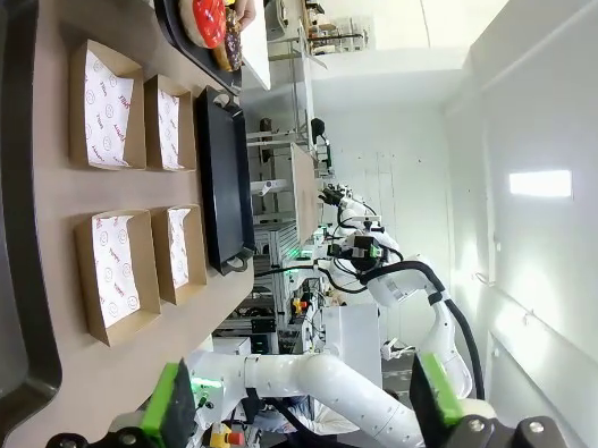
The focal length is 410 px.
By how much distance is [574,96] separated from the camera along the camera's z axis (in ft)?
7.408

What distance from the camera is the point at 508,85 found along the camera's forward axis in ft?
10.585

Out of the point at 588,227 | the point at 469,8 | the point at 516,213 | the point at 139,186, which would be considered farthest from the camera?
the point at 469,8

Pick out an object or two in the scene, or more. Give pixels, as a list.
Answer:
- red donut (205, 7)

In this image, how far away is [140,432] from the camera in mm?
93

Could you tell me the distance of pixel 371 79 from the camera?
4.326 m

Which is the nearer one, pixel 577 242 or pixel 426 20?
pixel 577 242

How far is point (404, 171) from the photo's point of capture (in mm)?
4768

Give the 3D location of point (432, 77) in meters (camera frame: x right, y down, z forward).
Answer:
(1.491, -1.634, 4.226)

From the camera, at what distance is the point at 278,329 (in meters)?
2.578

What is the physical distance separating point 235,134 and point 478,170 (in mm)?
3948

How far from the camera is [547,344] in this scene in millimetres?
2782

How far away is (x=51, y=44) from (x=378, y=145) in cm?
461.8

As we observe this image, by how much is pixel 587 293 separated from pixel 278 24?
320.4 cm

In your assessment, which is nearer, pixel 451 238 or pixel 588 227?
pixel 588 227

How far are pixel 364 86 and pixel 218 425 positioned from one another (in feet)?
13.506

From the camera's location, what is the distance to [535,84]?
2769mm

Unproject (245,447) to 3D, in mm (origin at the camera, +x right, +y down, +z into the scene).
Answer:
(-169, 707, 1162)
